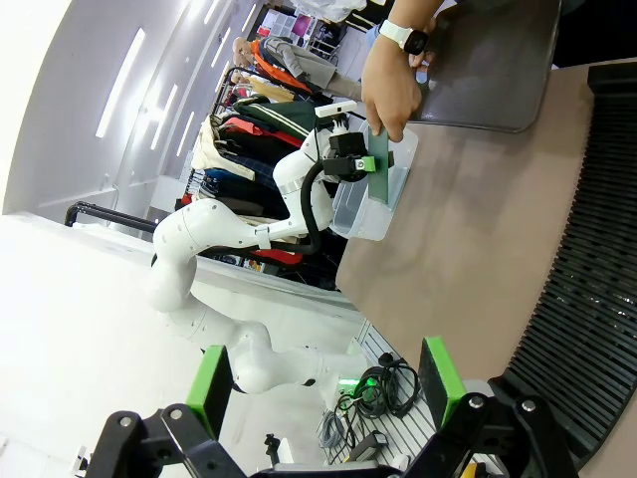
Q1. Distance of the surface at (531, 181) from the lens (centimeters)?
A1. Approx. 49.2 cm.

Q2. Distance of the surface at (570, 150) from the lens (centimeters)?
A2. Approx. 42.3 cm.

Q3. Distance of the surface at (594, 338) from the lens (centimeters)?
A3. Approx. 31.2 cm.

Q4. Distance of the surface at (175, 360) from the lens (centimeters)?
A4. Approx. 147.5 cm.

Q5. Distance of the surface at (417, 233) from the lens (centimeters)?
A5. Approx. 77.6 cm.

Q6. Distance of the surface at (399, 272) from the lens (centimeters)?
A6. Approx. 80.0 cm.

